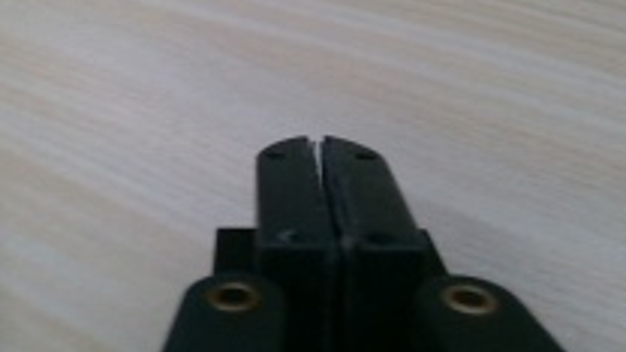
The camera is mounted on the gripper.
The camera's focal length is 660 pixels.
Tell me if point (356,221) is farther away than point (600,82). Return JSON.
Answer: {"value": false}
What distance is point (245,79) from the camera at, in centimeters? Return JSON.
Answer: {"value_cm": 15.8}
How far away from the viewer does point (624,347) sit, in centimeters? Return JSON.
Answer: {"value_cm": 12.8}
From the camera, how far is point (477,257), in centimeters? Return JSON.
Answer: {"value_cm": 13.6}
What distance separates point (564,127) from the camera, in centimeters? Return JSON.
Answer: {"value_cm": 14.9}
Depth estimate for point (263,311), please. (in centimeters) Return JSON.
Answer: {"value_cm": 6.8}
